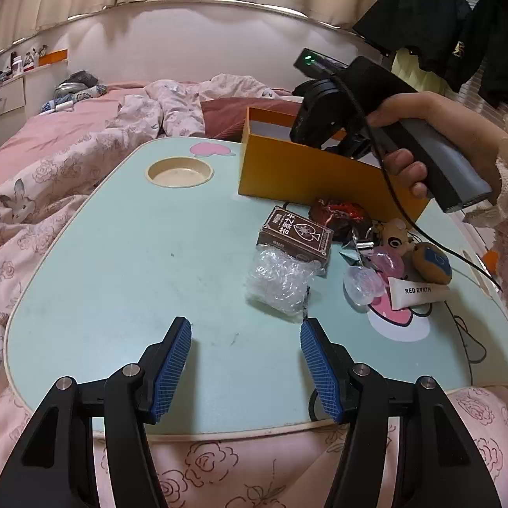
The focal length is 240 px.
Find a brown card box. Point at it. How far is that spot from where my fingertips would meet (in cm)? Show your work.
Where the fingertips would meet: pixel (244, 324), depth ≈ 13.1 cm
Brown card box: pixel (296, 235), depth ≈ 18.0 cm
Forward = object depth - fingertip depth = 18.0 - 13.1 = 4.9 cm
Right of the fingertips ≈ 4.0 cm
Down from the fingertips ≈ -5.5 cm
Total distance = sqrt(forward^2 + right^2 + down^2) = sqrt(4.9^2 + 4.0^2 + (-5.5)^2) = 8.4 cm
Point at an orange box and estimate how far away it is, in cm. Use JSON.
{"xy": [281, 170], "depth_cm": 21.6}
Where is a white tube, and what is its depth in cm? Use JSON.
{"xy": [407, 293], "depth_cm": 17.2}
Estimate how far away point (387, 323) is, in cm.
16.2
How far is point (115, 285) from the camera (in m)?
0.146
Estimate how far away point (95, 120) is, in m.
0.677
